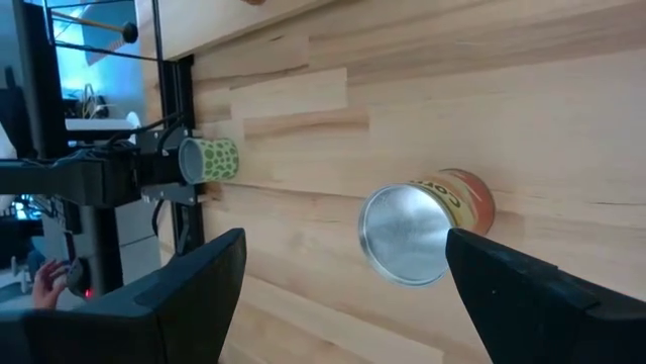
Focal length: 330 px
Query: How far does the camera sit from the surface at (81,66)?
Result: 340.8 cm
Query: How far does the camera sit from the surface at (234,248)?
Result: 9.2 cm
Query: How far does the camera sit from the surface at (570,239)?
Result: 23.1 cm
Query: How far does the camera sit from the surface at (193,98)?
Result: 53.4 cm
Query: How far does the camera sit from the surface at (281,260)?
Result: 44.1 cm
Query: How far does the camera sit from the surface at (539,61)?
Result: 23.0 cm
